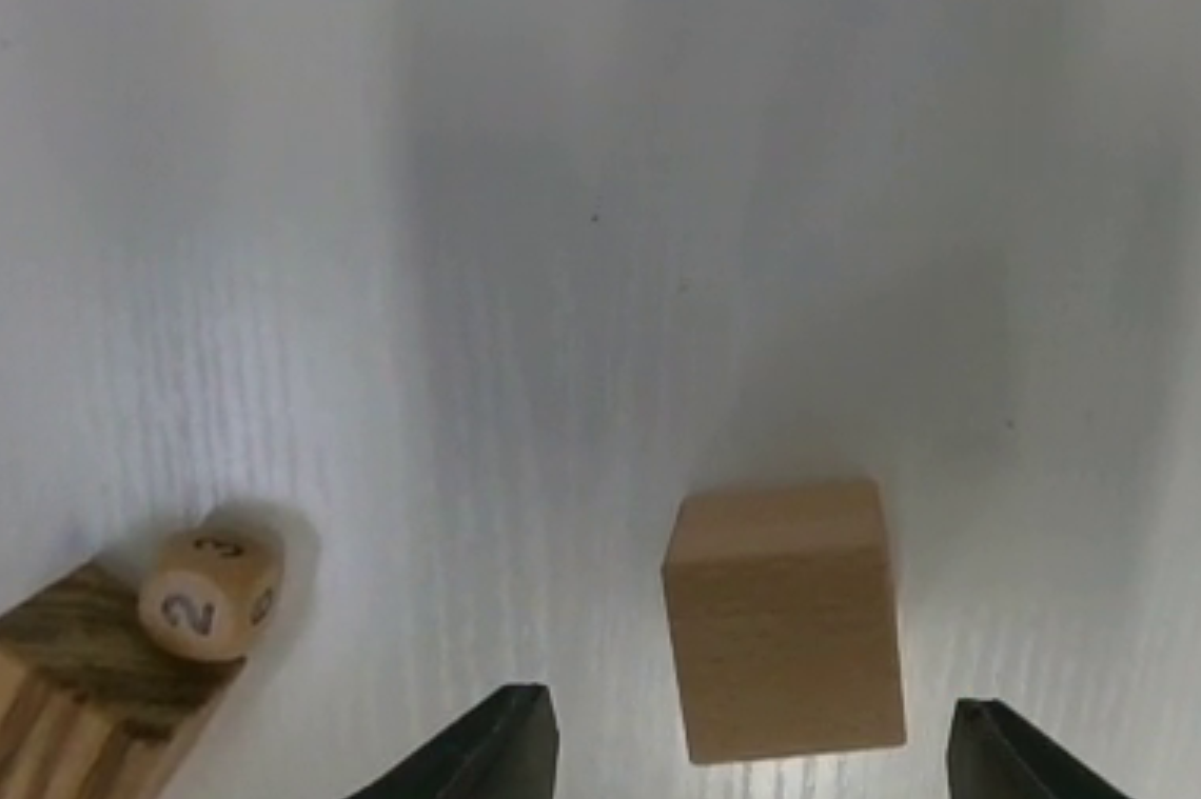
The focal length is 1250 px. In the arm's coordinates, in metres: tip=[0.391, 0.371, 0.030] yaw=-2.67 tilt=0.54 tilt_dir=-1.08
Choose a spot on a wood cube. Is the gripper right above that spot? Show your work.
Wood cube: at (779, 579)
Going straight down, the gripper lands at: (741, 672)
Gap right in the image ≈ 0.005 m
Gap up in the image ≈ 0.013 m
Image right, in the arm's axes = (cos(yaw), sin(yaw)) = (cos(-2.67), sin(-2.67)) = (-0.891, -0.454)
Image up, in the arm's axes = (-sin(yaw), cos(yaw)) = (0.454, -0.891)
Move = gap right · image right + gap up · image up = 0.005 · (-0.891, -0.454) + 0.013 · (0.454, -0.891) = (0.001, -0.014) m
New position = tip + move = (0.391, 0.371) + (0.001, -0.014) = (0.392, 0.357) m
Distance to move = √(0.001² + (-0.014)²) = 0.014 m
Lined up (within 0.02 m)? 0.014 < 0.02, so yes
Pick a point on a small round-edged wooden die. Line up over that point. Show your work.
Small round-edged wooden die: at (210, 595)
Going straight down, the gripper lands at: (741, 672)
Gap right in the image ≈ -0.077 m
Gap up in the image ≈ 0.005 m
Image right, in the arm's axes = (cos(yaw), sin(yaw)) = (cos(-2.67), sin(-2.67)) = (-0.891, -0.454)
Image up, in the arm's axes = (-sin(yaw), cos(yaw)) = (0.454, -0.891)
Move = gap right · image right + gap up · image up = -0.077 · (-0.891, -0.454) + 0.005 · (0.454, -0.891) = (0.071, 0.031) m
New position = tip + move = (0.391, 0.371) + (0.071, 0.031) = (0.462, 0.402) m
Distance to move = √(0.071² + 0.031²) = 0.077 m
Already lined up (within 0.02 m)? 0.077 ≥ 0.02, so no
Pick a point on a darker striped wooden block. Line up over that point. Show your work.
Darker striped wooden block: at (61, 721)
Going straight down, the gripper lands at: (741, 672)
Gap right in the image ≈ -0.094 m
Gap up in the image ≈ -0.009 m
Image right, in the arm's axes = (cos(yaw), sin(yaw)) = (cos(-2.67), sin(-2.67)) = (-0.891, -0.454)
Image up, in the arm's axes = (-sin(yaw), cos(yaw)) = (0.454, -0.891)
Move = gap right · image right + gap up · image up = -0.094 · (-0.891, -0.454) + (-0.009) · (0.454, -0.891) = (0.080, 0.051) m
New position = tip + move = (0.391, 0.371) + (0.080, 0.051) = (0.471, 0.422) m
Distance to move = √(0.080² + 0.051²) = 0.095 m
Already lined up (within 0.02 m)? 0.095 ≥ 0.02, so no
